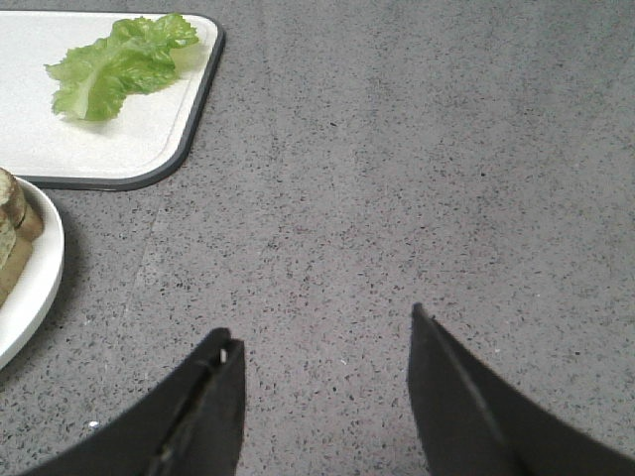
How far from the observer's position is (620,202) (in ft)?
1.128

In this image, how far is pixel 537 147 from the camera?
0.380m

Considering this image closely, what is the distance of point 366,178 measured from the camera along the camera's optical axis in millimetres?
363

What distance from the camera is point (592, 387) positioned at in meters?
0.263

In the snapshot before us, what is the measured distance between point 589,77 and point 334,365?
0.353 metres

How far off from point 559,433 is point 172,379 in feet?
0.206

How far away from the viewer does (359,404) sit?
0.849ft

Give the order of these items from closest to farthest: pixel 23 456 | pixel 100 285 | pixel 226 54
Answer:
pixel 23 456 → pixel 100 285 → pixel 226 54

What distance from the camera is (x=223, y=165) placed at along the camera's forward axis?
0.374m

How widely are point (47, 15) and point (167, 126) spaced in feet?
0.787

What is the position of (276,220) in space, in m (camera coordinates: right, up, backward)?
(-0.026, 0.004, -0.339)

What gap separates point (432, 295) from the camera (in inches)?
11.78

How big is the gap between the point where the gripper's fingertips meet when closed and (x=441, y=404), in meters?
0.037

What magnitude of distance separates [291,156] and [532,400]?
231 millimetres

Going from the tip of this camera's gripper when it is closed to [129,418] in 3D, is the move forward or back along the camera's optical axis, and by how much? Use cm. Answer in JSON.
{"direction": "back", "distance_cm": 4.0}

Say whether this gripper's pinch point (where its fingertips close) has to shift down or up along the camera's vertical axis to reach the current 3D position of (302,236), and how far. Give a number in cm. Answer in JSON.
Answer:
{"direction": "up", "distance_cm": 2.5}

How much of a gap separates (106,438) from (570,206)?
34.4 centimetres

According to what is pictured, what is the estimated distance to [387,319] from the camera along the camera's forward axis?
0.949 feet

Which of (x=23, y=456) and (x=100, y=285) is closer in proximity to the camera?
(x=23, y=456)

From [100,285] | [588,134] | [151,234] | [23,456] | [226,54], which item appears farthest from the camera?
[226,54]

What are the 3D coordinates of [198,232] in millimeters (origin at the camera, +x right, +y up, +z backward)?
(-79, -4, -333)

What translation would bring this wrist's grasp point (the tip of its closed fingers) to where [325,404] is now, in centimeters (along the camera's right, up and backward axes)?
(0.3, -6.2, -14.3)

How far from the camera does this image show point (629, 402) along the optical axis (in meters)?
0.258

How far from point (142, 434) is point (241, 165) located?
31.3cm

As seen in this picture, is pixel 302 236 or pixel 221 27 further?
pixel 221 27

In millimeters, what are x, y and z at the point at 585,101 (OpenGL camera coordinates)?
(228, 105, -415)

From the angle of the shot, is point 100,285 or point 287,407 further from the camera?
point 100,285
